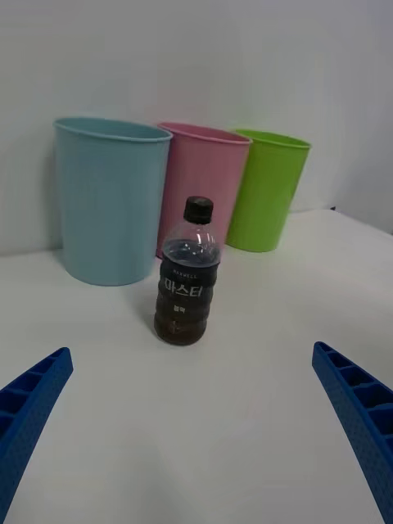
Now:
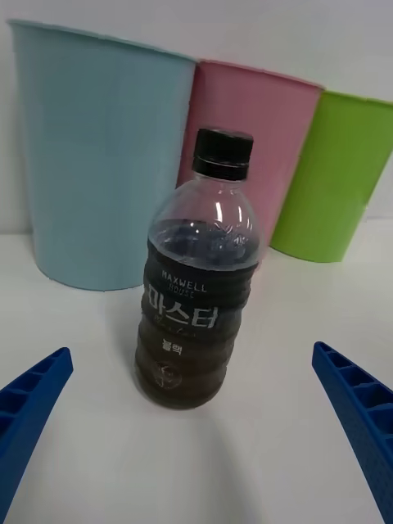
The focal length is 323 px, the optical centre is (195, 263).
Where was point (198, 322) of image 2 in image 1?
[193, 293]
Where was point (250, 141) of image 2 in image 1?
[212, 205]
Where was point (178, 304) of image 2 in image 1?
[182, 286]
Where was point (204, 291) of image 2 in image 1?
[195, 278]
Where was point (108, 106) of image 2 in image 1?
[123, 173]
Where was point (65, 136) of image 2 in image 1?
[95, 191]
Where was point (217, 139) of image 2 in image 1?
[197, 206]
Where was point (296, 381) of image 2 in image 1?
[246, 326]
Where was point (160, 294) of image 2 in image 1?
[172, 281]
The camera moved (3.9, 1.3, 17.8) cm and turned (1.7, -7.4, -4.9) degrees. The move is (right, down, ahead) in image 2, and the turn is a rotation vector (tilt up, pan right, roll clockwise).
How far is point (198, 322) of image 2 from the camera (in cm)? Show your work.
Same point in image 1: (193, 293)
Lens distortion: small
With the camera's turn undone = (193, 293) rotated by (-1.7, 7.4, 4.9) degrees = (232, 304)
Parallax in x = 232 - 198 = 34 px
Pixels from centre = 232 - 195 = 37 px
Depth = (focal length × move right - pixels from centre × move ahead) / parallax = (323 × 3.9 - 37 × 17.8) / 34 = (1259.7 - 658.6) / 34 = 601.1 / 34 = 17.7 cm
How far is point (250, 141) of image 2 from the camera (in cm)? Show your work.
Same point in image 1: (212, 205)
Lens distortion: small
With the camera's turn undone = (212, 205) rotated by (-1.7, 7.4, 4.9) degrees = (259, 217)
Parallax in y = 217 - 141 = 76 px
Pixels from centre = 217 - 263 = -46 px
Depth = (focal length × move down - pixels from centre × move ahead) / parallax = (323 × 1.3 - (-46) × 17.8) / 76 = (419.9 - (-818.8)) / 76 = 1238.7 / 76 = 16.3 cm
